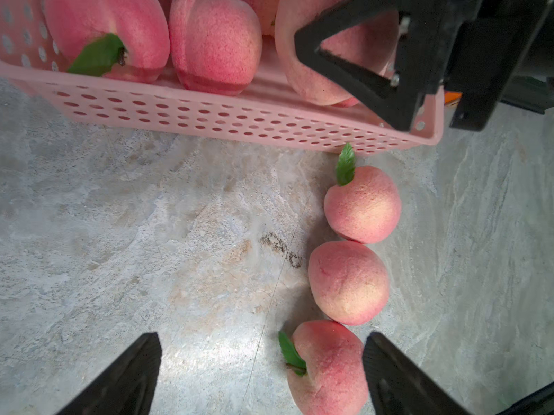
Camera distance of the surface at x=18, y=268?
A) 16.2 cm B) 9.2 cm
A)
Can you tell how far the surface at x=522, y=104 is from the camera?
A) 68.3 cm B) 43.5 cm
B)
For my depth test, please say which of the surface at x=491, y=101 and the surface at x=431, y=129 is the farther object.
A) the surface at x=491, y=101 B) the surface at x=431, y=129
B)
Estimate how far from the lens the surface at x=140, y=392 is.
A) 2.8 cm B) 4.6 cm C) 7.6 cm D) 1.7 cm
C)
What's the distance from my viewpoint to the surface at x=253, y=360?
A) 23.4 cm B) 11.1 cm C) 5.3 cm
A)
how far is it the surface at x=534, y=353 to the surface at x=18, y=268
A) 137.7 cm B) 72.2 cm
B)
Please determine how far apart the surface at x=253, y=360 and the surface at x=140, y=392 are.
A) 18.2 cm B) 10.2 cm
A)
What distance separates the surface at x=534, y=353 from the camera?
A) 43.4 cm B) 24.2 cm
A)
